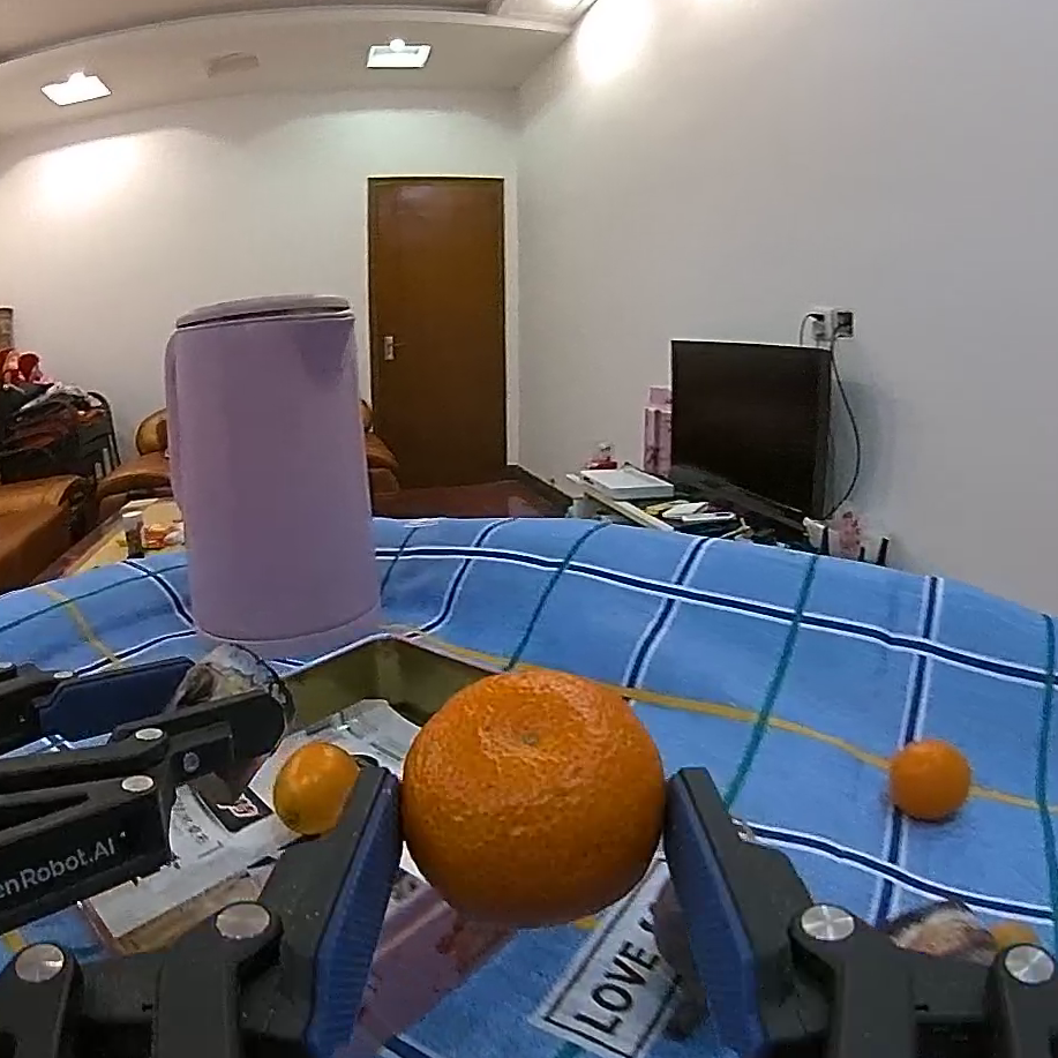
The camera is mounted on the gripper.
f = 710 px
| the orange seen at (530,804) width | 4 cm |
| sensor-to-orange seen at (530,804) distance | 10 cm |
